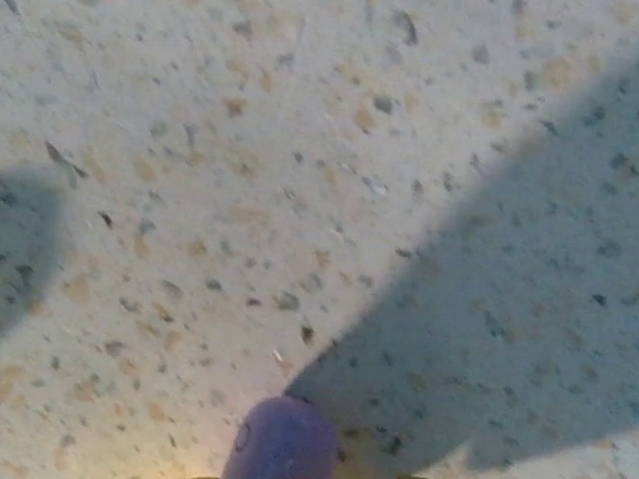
depth of the point at (98, 373)
Answer in cm. 8.7 cm.
what is distance of the lilac earbud at (279, 469) to the camera
Answer in cm. 8.2 cm.
Estimate depth: the point at (632, 23). Answer in cm. 9.0 cm.
